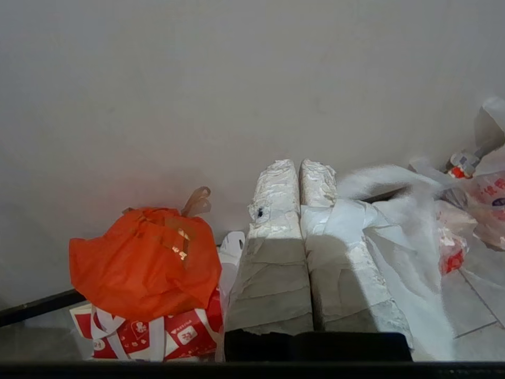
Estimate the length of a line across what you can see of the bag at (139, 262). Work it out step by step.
Actual size ≈ 23.2 cm
Opposite edges: (71, 278), (214, 245)
Apparent size = √((214 − 71)² + (278 − 245)²) = 147 px
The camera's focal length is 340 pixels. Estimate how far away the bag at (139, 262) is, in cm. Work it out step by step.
Distance from the camera = focal length × actual size / apparent size = 340 × 23.2 / 147 = 53.7 cm
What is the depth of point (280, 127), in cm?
64.5
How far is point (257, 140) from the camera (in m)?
0.648
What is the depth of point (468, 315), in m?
0.745
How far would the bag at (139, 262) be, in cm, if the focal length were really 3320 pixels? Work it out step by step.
Distance from the camera = focal length × actual size / apparent size = 3320 × 23.2 / 147 = 524.0 cm
